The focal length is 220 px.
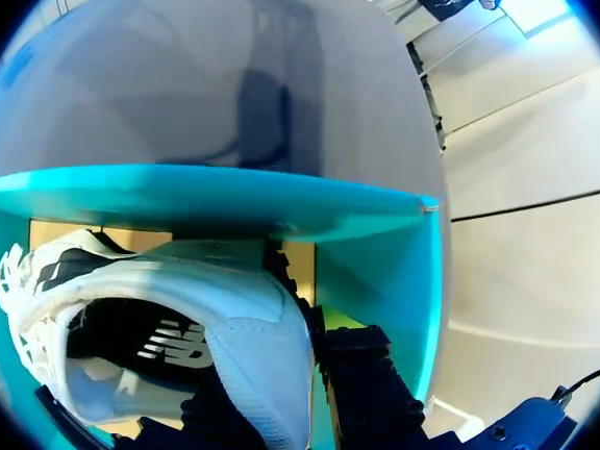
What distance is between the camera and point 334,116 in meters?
0.244

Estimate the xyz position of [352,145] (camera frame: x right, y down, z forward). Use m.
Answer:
(0.063, -0.095, 0.246)

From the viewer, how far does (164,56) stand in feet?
0.600

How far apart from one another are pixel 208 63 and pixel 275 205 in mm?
254

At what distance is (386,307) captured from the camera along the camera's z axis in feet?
0.346

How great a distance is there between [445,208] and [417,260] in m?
0.272

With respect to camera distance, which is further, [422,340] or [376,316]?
[376,316]

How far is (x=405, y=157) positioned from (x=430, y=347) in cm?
26.3

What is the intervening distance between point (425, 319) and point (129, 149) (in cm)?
27.5

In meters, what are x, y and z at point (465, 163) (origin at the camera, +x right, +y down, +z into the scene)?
(1.015, -0.378, 1.037)

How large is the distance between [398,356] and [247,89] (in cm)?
27.9

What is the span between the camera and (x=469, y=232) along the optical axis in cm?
88.0

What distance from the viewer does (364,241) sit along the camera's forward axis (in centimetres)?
13.1

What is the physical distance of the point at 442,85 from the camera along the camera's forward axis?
4.218ft

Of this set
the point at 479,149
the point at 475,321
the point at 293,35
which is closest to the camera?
the point at 293,35

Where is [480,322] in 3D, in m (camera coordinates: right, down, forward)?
(1.001, 0.549, 0.825)

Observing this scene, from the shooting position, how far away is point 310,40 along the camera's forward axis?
0.834 feet

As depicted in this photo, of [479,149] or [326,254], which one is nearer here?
[326,254]

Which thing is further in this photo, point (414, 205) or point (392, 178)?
point (392, 178)

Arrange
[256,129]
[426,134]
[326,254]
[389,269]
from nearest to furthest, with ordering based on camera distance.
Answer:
[389,269]
[326,254]
[256,129]
[426,134]

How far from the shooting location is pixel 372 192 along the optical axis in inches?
2.90

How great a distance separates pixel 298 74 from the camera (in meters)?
0.237

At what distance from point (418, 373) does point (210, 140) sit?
0.801ft
